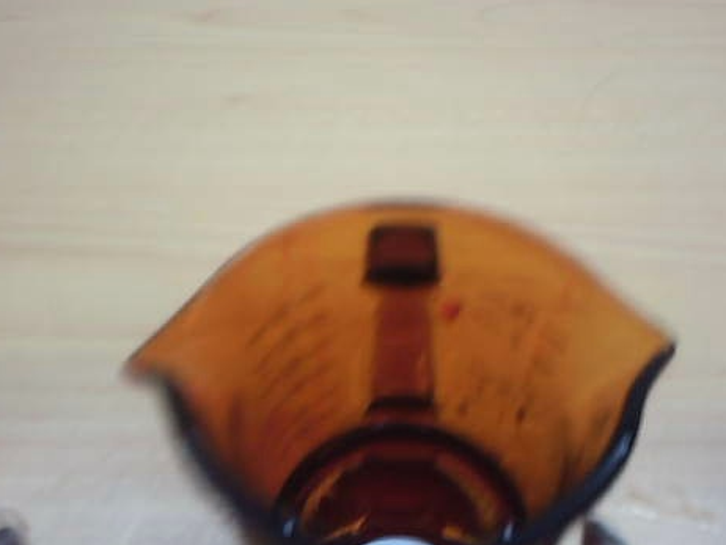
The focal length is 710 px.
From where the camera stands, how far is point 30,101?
0.282 m

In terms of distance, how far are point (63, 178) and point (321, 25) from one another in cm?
14.9

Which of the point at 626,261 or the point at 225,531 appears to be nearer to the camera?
the point at 225,531

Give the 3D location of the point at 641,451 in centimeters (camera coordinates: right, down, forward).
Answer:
(6.0, 3.9, 15.5)

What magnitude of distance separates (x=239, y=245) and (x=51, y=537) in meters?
0.094

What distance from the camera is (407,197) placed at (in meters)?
0.228

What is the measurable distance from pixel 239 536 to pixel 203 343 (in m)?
0.054

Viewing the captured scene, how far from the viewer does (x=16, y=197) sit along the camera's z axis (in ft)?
0.764

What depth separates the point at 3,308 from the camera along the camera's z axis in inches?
7.62

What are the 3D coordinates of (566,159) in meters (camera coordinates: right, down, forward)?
(0.069, -0.039, 0.242)

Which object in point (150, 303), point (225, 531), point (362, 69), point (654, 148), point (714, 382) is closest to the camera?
point (225, 531)

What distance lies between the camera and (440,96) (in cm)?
27.9

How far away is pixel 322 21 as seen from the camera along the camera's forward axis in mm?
338

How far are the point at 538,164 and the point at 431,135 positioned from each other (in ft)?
0.131

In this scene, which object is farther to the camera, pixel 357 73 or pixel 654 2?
pixel 654 2

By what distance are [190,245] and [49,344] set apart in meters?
0.048

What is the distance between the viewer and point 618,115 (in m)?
0.264

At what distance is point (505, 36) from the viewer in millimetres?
319

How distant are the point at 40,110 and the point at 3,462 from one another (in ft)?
0.540

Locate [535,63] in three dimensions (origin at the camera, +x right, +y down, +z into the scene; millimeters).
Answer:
(72, -87, 297)

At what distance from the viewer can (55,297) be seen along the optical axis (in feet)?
0.644

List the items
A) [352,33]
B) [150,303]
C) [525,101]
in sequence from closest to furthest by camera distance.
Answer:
1. [150,303]
2. [525,101]
3. [352,33]
